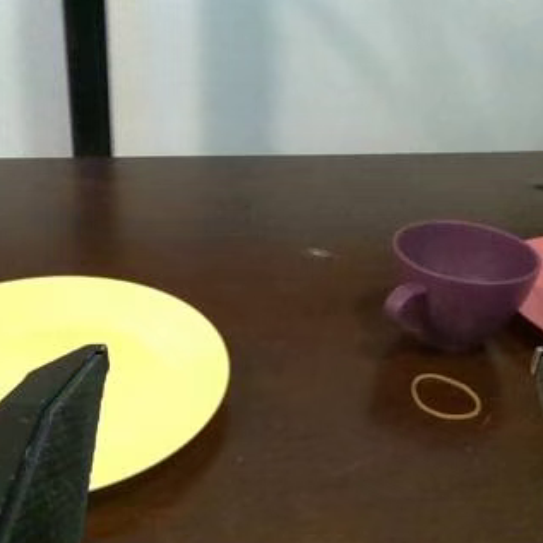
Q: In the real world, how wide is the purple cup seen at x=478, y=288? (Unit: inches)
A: About 2.8 inches
